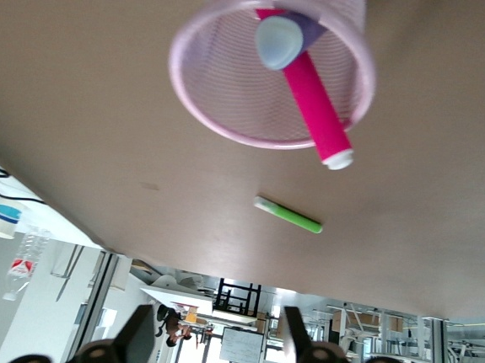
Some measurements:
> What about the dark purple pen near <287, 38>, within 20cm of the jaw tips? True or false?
True.
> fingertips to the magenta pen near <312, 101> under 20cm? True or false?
True.
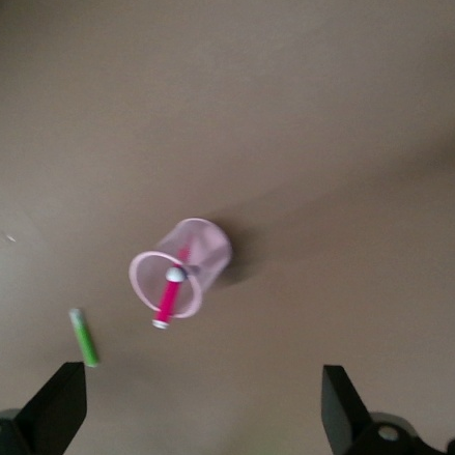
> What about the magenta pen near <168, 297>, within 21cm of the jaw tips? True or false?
False.
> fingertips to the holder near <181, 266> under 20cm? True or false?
False.
